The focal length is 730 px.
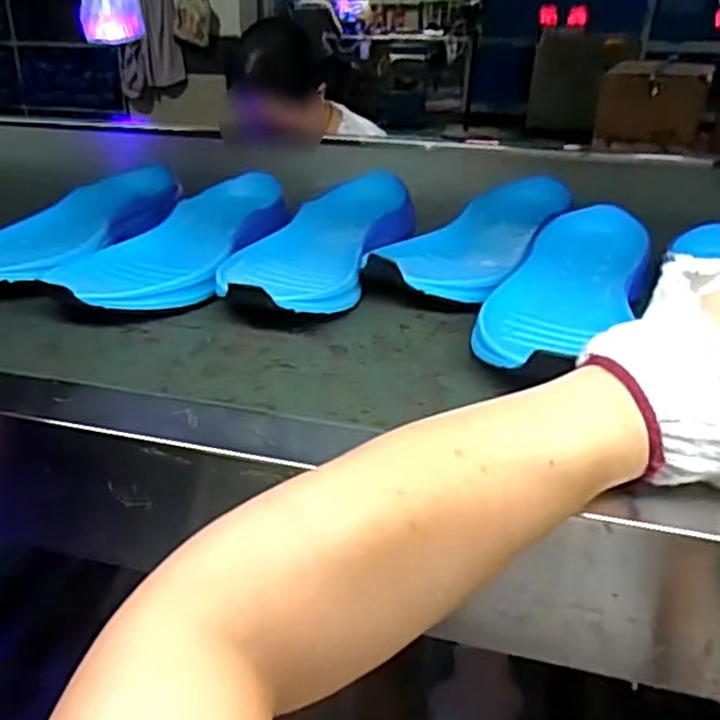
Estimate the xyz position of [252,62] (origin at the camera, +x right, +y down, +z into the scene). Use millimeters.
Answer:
(-179, -486, 1217)

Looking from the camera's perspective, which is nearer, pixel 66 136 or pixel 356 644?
pixel 356 644

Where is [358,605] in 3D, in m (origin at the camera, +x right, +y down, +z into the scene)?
(-0.001, 0.085, 0.250)

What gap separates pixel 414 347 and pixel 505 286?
0.257 feet

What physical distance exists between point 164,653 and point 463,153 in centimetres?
98.7

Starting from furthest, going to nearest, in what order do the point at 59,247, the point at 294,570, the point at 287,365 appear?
the point at 59,247
the point at 287,365
the point at 294,570

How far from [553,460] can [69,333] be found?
1.033ft

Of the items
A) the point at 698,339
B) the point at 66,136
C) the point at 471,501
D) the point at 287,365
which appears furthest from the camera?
the point at 66,136

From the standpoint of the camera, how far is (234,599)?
228 mm

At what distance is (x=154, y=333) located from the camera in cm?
46.8

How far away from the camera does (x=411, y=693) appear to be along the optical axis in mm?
666

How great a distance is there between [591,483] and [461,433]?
2.30 inches

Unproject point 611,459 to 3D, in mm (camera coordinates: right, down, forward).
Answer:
(103, 42, 312)

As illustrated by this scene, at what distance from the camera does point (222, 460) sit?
0.348 meters

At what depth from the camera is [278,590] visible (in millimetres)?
234

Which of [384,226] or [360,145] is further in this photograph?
[360,145]

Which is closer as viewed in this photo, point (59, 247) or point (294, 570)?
point (294, 570)

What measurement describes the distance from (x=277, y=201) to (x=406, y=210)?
0.106 metres

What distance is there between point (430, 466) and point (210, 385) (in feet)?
0.564

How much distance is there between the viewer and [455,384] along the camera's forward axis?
428 mm

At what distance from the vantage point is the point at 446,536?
27.2cm

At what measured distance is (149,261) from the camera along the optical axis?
0.524 metres

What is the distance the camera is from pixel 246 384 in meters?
0.413
